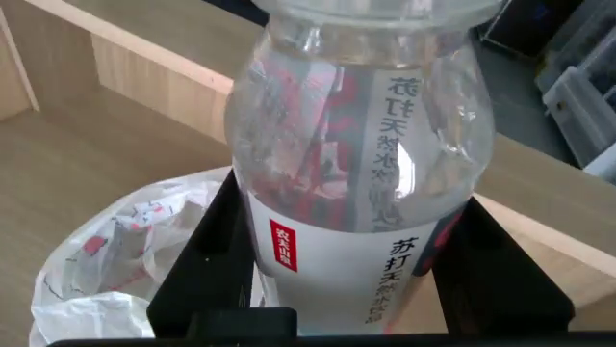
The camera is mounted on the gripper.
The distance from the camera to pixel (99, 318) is 32.0 cm.
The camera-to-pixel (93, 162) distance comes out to 53.9 cm.
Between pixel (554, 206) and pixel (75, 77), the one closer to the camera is pixel (554, 206).
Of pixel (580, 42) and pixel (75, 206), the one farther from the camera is pixel (580, 42).
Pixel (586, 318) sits 55.3 cm from the camera.
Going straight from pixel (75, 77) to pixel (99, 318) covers 51.2 cm.
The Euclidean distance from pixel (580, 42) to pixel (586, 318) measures 359.9 cm.
